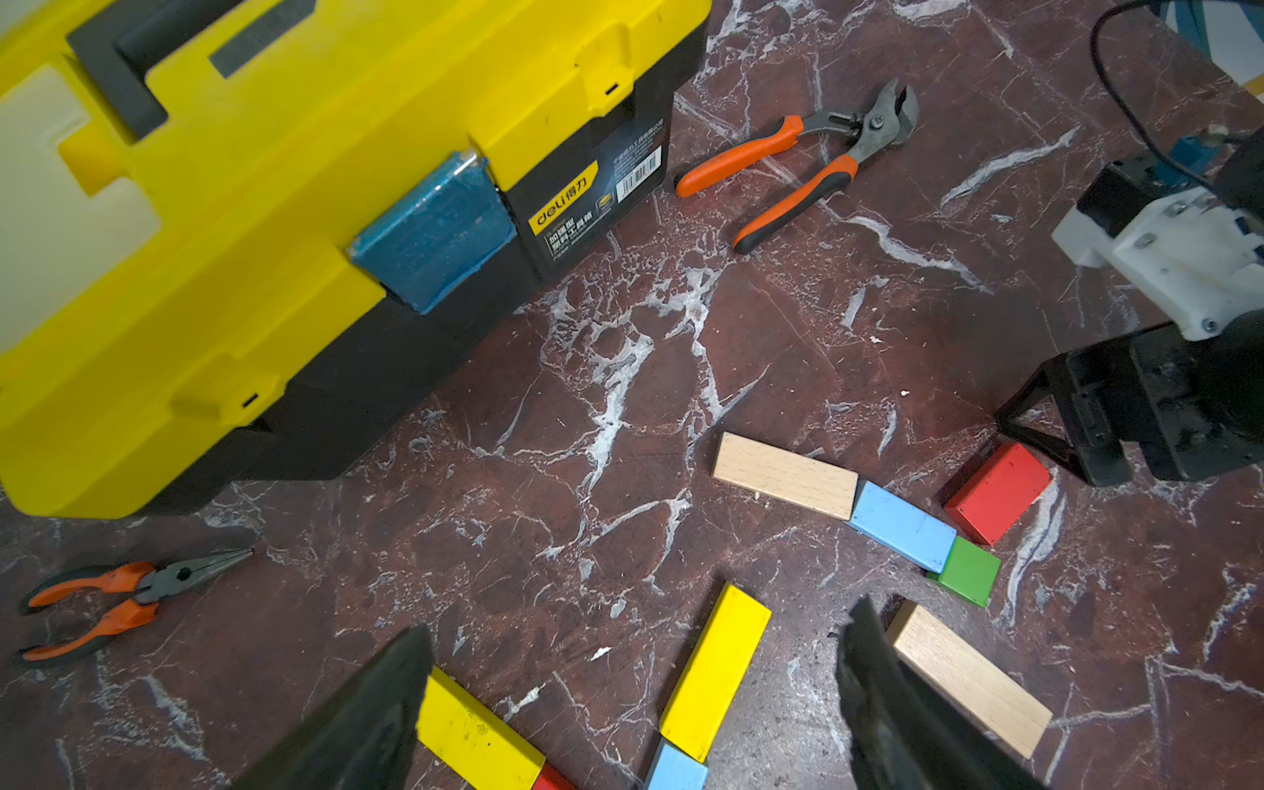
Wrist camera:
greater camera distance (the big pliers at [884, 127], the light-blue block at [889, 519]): the big pliers
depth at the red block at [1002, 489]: 28.3 cm
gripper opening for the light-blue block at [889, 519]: 3.0 cm
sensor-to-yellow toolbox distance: 15.5 cm
